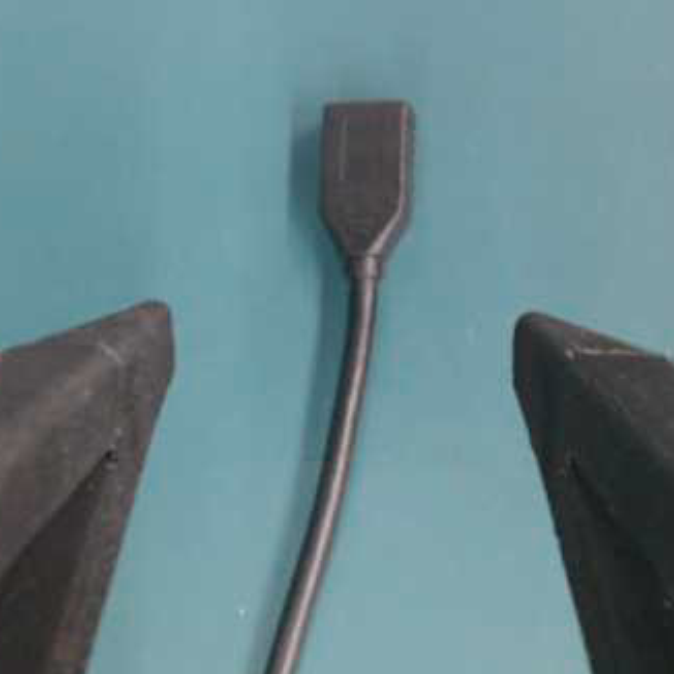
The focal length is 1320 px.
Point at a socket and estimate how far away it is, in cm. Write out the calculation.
Position in the image: (369, 170)
Opposite edges: (313, 610), (373, 103)
Apparent size = sqrt((373 - 313)^2 + (610 - 103)^2) = 511 px
Real size ≈ 10.7 cm
Depth = focal length * real size / apparent size = 1320 * 10.7 / 511 = 27.6 cm
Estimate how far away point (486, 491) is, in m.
0.279
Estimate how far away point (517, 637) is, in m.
0.274
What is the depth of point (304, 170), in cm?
29.1
